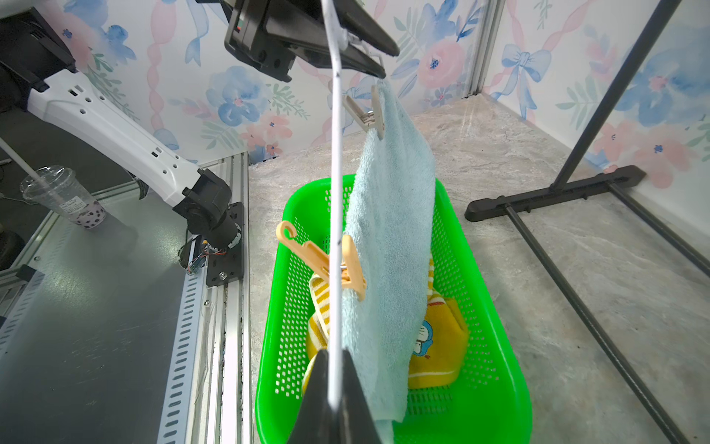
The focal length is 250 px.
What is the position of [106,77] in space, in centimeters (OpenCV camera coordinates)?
(-51.5, -30.0, 54.9)

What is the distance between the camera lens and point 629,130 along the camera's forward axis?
0.458 meters

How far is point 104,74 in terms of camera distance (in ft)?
1.789

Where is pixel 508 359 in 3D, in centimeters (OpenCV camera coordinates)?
(16.6, 12.6, 24.4)

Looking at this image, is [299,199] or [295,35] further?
[299,199]

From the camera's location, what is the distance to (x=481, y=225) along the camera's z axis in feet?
1.494

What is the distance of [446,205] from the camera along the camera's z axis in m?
0.370

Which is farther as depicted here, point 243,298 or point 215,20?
point 215,20

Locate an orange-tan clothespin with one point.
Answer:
(317, 257)

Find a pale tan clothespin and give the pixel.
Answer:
(365, 115)

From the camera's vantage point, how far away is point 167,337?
0.421 m

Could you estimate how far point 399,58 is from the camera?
2.217 ft

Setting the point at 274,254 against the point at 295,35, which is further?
the point at 274,254

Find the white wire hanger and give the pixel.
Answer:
[336,154]

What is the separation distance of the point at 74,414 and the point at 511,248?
2.377 feet

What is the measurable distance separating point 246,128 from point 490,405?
74.0 cm

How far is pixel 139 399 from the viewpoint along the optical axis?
36.9cm

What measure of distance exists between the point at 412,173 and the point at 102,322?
1.954 feet

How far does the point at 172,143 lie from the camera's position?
679mm
